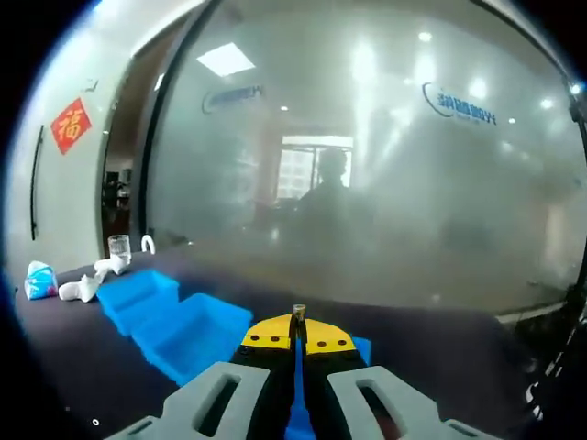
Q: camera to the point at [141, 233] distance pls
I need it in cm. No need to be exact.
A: Close to 59cm.
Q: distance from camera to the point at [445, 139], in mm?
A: Roughly 326mm from the viewpoint.
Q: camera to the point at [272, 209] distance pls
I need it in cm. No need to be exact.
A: I'd say 46cm.
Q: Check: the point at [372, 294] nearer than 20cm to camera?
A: No.
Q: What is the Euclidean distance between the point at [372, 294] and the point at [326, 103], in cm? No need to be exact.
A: About 47cm, straight-line.
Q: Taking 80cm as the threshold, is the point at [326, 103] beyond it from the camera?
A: No.
